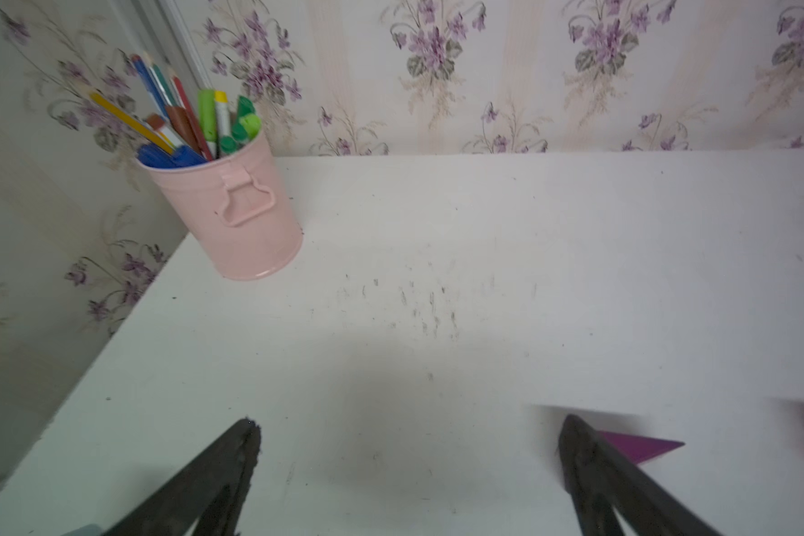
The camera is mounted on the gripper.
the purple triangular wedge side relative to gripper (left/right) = Right
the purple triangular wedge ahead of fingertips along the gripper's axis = 1.8 inches
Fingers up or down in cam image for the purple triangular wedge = Down
